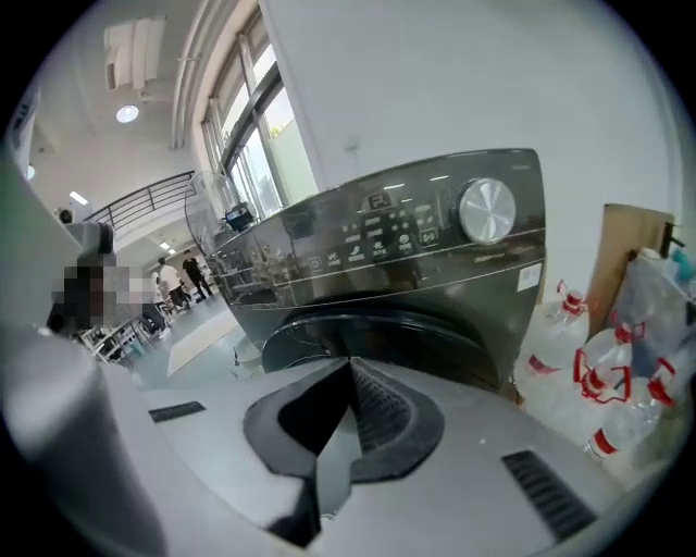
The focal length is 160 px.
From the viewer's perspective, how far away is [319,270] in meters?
0.21

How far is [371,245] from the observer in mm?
177

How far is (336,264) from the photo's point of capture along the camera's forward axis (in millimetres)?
199

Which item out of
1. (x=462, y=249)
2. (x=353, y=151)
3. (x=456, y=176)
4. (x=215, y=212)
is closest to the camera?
(x=456, y=176)

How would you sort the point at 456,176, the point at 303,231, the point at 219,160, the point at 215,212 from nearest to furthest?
the point at 456,176 < the point at 303,231 < the point at 219,160 < the point at 215,212

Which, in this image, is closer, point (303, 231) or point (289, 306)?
point (303, 231)

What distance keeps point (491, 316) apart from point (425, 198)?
184mm

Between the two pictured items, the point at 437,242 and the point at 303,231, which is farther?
the point at 303,231

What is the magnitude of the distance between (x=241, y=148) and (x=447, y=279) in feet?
11.16

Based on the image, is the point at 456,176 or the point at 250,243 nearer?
the point at 456,176

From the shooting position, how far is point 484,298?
17.7 cm

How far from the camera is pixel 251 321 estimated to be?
1.119 feet

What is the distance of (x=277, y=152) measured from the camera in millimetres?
1713

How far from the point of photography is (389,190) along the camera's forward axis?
0.489 ft

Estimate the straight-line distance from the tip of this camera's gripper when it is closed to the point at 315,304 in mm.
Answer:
142

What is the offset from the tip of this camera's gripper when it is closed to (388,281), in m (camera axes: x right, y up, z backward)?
(0.052, 0.047, -0.087)

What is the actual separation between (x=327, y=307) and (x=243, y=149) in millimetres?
3301

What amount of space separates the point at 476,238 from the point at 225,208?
4.75m

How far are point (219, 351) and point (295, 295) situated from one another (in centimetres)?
188.1

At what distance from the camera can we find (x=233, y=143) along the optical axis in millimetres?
1930

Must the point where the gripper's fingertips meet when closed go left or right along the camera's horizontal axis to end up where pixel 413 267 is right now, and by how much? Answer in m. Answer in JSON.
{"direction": "right", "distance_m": 0.078}

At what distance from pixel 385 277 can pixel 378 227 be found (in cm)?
6.0

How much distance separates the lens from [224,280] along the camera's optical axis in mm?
303

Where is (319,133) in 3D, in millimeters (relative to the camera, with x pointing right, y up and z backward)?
(-232, 1043, -957)

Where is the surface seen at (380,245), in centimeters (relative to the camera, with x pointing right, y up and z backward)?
(3.2, 3.4, -17.5)

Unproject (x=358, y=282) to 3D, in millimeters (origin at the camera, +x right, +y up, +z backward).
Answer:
(9, -7, -204)

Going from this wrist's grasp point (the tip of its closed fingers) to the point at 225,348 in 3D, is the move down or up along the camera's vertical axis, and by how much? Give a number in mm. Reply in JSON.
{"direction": "down", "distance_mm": 710}
